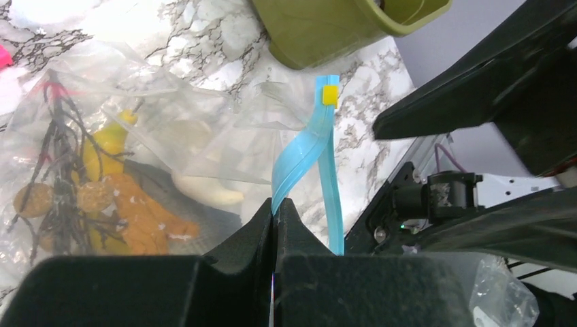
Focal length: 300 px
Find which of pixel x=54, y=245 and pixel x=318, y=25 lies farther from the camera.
pixel x=318, y=25
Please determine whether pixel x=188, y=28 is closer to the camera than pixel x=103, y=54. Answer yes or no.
no
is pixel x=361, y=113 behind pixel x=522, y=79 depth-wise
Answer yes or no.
yes
